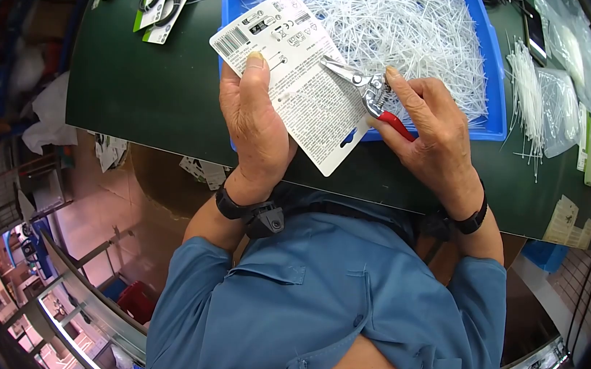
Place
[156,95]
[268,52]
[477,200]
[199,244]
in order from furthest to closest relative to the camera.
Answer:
[156,95], [199,244], [477,200], [268,52]

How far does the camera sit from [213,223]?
0.956 feet

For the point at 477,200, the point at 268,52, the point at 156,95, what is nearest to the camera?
the point at 268,52

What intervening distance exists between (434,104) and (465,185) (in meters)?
0.101

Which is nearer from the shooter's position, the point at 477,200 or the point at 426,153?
the point at 426,153

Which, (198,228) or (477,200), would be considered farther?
(198,228)

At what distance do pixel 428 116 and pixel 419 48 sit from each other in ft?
0.449

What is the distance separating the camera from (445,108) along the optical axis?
169 millimetres

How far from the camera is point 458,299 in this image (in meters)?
0.217

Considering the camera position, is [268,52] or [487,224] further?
[487,224]

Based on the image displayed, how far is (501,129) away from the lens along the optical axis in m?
0.223

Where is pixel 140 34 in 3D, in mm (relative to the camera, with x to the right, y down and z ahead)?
(-323, -311, 299)

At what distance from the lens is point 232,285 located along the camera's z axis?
213 mm

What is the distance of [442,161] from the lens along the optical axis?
0.182m

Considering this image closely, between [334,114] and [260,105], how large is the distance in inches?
3.35

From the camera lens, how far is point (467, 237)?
0.250 meters

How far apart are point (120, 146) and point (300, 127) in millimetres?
1082

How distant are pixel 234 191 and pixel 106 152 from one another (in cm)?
112.8

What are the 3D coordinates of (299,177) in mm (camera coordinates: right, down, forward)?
(6, -11, 334)

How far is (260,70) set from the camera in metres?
0.160

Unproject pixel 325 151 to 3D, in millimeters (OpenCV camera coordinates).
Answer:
(30, -33, 225)

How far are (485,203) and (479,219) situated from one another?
0.080 ft

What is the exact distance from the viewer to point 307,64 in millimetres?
188
